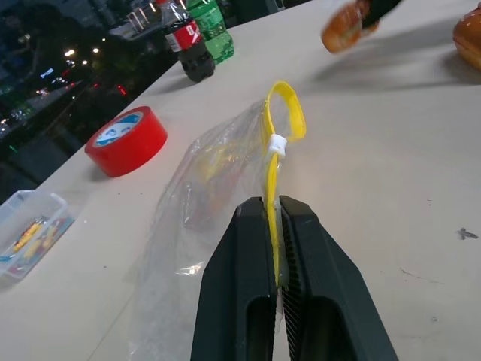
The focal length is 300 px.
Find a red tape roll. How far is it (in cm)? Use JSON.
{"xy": [125, 143], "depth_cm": 37.9}
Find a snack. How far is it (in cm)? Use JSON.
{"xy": [467, 35], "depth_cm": 24.0}
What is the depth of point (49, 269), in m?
0.306
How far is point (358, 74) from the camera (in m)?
0.323
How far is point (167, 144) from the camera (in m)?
0.412
